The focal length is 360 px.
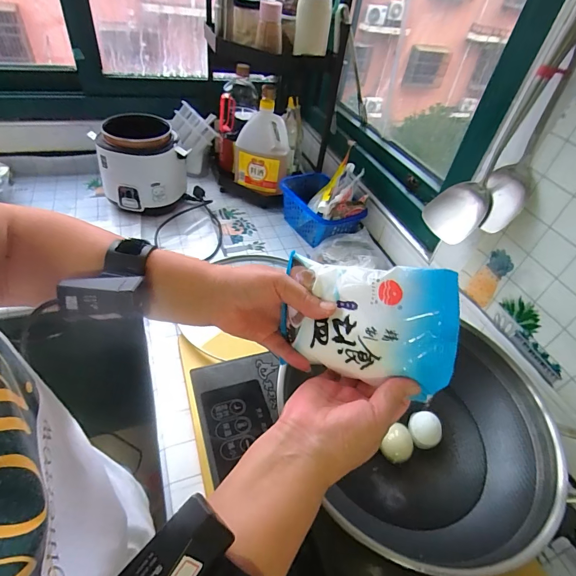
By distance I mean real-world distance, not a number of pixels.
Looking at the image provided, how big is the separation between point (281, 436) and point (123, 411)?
519mm

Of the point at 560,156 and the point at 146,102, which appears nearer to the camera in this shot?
the point at 560,156

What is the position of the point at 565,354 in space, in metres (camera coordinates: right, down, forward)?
(0.391, 0.093, 0.506)

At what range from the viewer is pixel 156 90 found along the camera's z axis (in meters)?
1.012

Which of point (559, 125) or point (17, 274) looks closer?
point (17, 274)

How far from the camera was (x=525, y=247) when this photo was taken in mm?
537

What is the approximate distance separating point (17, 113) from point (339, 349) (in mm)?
1116

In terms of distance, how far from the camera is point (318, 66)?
2.637ft

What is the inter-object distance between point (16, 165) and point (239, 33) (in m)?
0.686

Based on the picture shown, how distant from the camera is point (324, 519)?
38.9 centimetres

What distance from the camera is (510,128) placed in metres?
0.516

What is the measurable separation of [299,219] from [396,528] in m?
0.685

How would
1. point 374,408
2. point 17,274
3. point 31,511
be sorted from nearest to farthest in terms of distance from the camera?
1. point 31,511
2. point 374,408
3. point 17,274

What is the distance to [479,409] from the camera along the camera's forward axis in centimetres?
49.8

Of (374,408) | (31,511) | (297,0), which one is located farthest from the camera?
(297,0)

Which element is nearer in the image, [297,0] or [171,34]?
[297,0]

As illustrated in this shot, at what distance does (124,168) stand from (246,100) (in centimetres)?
38.7

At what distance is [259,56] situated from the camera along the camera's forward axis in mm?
800

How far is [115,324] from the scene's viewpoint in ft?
2.195

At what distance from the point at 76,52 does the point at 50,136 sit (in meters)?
0.229

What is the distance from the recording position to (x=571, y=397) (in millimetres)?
509

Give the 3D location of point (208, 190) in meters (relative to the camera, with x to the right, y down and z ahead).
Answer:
(-0.232, -0.285, 1.055)

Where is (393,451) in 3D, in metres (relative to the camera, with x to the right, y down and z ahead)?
(0.132, 0.206, 0.451)
